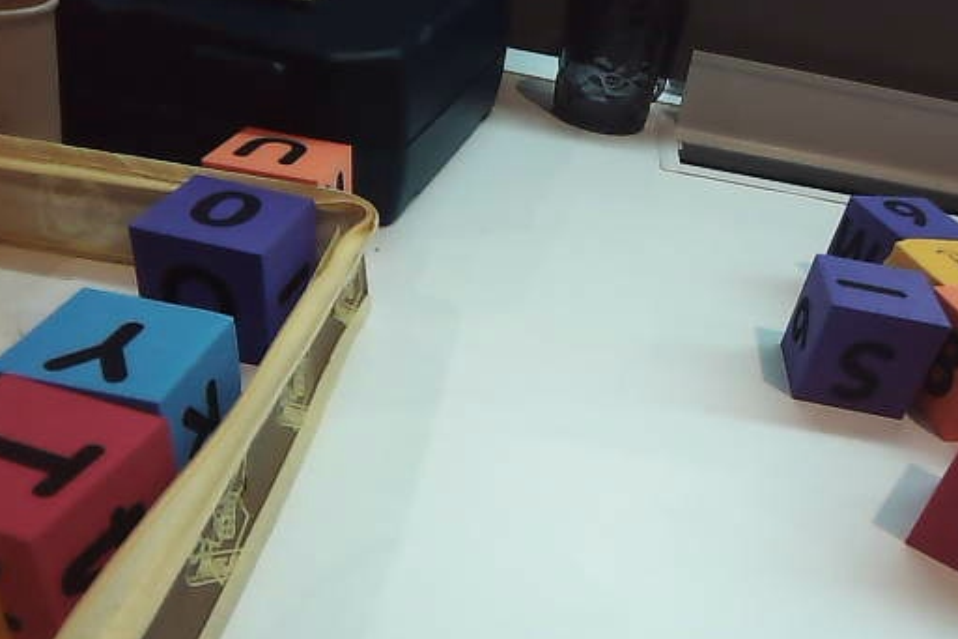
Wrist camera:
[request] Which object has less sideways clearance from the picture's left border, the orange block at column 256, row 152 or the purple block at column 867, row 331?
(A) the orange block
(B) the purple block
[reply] A
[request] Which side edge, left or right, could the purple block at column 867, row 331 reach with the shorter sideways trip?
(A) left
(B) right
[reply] B
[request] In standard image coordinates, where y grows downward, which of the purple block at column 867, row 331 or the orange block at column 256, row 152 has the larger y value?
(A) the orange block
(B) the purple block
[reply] B
